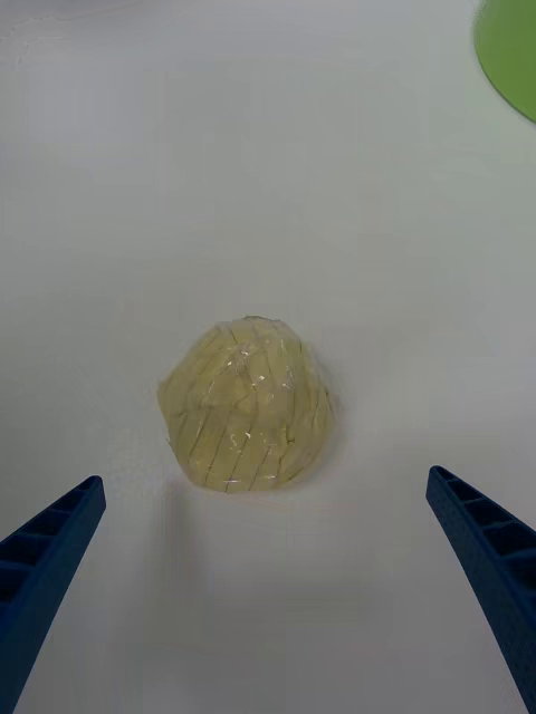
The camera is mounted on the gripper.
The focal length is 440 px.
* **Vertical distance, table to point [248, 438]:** 56 mm
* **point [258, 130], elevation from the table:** 0 mm
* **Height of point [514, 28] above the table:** 30 mm
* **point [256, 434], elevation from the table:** 58 mm
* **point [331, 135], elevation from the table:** 0 mm
